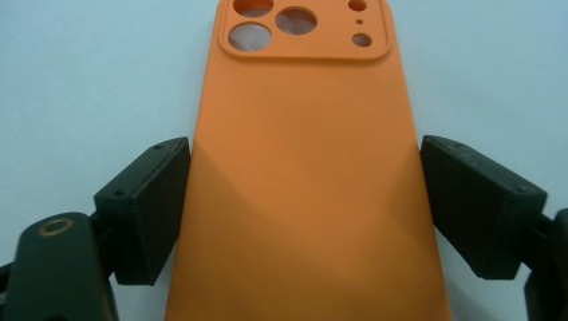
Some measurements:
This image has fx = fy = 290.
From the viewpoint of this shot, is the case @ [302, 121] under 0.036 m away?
no

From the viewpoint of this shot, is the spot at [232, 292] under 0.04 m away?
no

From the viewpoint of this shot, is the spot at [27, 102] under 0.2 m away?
yes

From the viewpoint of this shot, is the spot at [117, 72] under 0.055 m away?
no

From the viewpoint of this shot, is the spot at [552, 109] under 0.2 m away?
yes

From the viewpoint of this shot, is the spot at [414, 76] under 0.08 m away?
no

